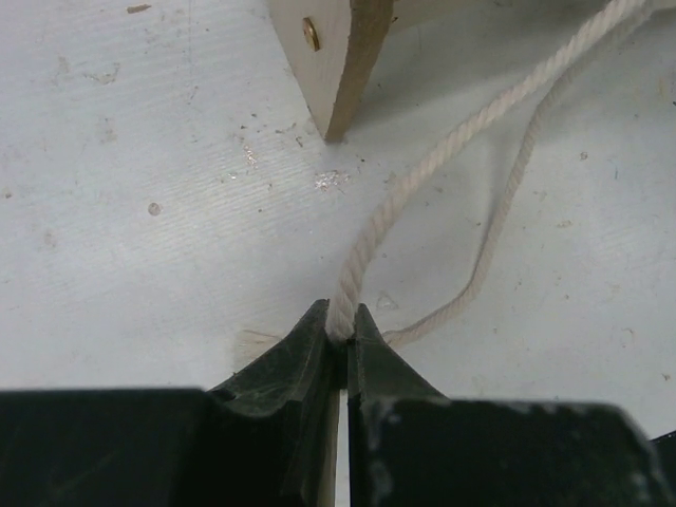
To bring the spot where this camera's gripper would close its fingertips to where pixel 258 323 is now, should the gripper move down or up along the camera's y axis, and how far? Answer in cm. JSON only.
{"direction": "down", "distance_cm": 2.2}

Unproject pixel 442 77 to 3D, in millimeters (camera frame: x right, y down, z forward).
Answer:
(62, -104, 269)

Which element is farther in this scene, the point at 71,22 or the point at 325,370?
the point at 71,22

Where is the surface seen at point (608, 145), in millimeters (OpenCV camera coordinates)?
(171, -68, 279)

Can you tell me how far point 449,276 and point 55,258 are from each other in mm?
224

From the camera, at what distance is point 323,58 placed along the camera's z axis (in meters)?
0.173

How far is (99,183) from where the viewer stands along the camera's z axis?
0.845 feet

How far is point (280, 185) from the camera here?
0.265 metres

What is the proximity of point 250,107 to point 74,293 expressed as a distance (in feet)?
0.469

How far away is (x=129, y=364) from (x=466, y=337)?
198 mm

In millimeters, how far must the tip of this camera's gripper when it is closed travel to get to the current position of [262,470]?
97

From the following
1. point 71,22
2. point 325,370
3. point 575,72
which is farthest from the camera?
point 575,72

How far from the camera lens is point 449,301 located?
275mm

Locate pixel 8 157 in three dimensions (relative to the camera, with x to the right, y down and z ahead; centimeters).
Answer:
(-17.8, -5.2, 25.4)

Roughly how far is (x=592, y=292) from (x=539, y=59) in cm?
14.9

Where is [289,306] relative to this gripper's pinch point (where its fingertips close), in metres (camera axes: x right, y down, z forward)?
(-0.030, 0.012, 0.119)

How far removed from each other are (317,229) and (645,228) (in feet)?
0.691

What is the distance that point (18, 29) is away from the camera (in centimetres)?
25.1

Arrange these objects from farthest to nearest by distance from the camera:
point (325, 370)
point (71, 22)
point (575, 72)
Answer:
point (575, 72), point (71, 22), point (325, 370)

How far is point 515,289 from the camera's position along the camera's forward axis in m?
0.278

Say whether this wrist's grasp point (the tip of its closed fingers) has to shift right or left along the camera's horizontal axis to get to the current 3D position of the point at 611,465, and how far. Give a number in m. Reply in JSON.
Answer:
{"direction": "right", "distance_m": 0.016}

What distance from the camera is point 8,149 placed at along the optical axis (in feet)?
0.831

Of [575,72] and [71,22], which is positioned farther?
[575,72]

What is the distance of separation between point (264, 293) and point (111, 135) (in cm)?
12.1

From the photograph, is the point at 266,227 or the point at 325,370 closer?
the point at 325,370

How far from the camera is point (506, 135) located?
0.274m

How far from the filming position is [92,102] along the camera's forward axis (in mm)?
256
